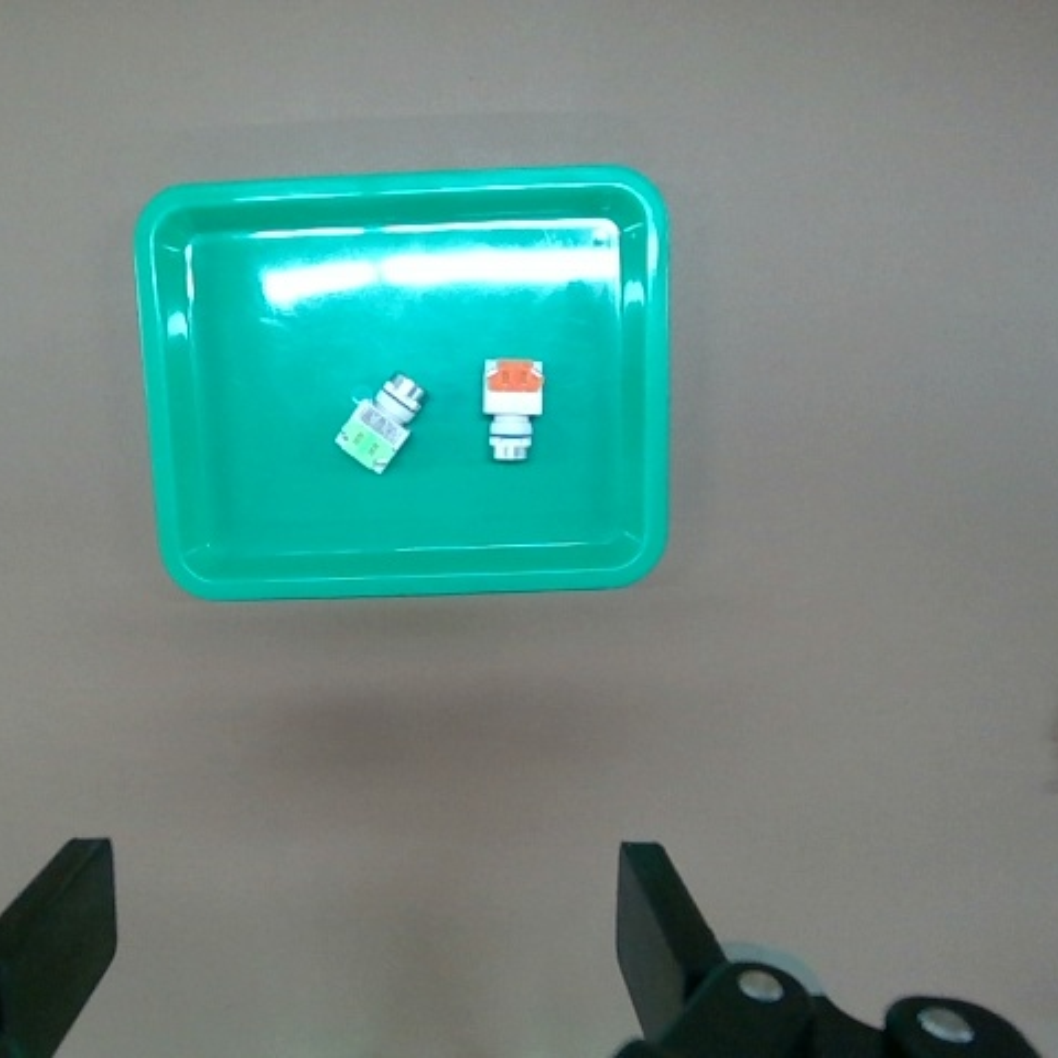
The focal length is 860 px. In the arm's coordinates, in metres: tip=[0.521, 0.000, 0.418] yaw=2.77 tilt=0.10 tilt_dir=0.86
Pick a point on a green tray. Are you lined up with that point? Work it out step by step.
Green tray: at (177, 395)
Going straight down, the gripper lands at: (429, 514)
Gap right in the picture ≈ -0.160 m
Gap up in the picture ≈ 0.084 m
Picture right, in the arm's axes = (cos(yaw), sin(yaw)) = (cos(2.77), sin(2.77)) = (-0.932, 0.363)
Picture up, in the arm's axes = (-sin(yaw), cos(yaw)) = (-0.363, -0.932)
Move = gap right × picture right + gap up × picture up = -0.160 × (-0.932, 0.363) + 0.084 × (-0.363, -0.932) = (0.119, -0.136) m
Target = tip + move = (0.521, 0.000) + (0.119, -0.136) = (0.640, -0.136) m
Distance to move = √(0.119² + (-0.136)²) = 0.181 m
Lined up (within 0.02 m)? 0.181 ≥ 0.02, so no
